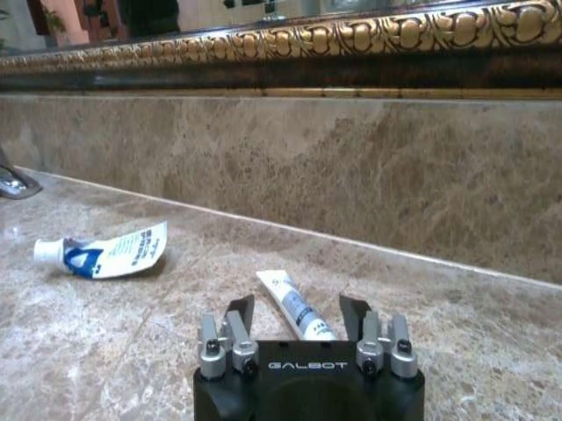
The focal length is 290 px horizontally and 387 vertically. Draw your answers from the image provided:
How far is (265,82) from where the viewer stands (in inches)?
12.68

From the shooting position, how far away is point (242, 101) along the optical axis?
342 mm

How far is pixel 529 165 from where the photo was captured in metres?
0.24

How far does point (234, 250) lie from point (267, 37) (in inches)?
7.21

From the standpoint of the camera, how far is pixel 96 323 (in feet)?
0.91

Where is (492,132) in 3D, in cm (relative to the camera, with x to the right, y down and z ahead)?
(18.0, -5.5, 24.2)

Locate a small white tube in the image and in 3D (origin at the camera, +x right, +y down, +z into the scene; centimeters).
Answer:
[292,303], at (0.8, 5.6, 24.6)

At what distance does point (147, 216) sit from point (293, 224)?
0.23 m

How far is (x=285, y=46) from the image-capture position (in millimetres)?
285

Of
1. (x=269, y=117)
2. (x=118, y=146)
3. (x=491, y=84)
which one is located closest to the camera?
(x=491, y=84)

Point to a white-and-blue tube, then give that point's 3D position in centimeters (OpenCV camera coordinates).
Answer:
(105,253), at (-21.4, 3.2, 34.2)

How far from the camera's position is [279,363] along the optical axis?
0.13 metres

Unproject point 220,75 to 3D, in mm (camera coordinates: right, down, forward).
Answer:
(-75, -128, 340)

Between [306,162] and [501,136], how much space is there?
7.26 inches

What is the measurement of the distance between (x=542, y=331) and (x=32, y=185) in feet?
2.53

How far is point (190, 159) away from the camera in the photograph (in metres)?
0.41

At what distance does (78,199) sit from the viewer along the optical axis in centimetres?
50.2

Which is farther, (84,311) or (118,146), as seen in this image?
(118,146)

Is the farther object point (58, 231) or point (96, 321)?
point (58, 231)
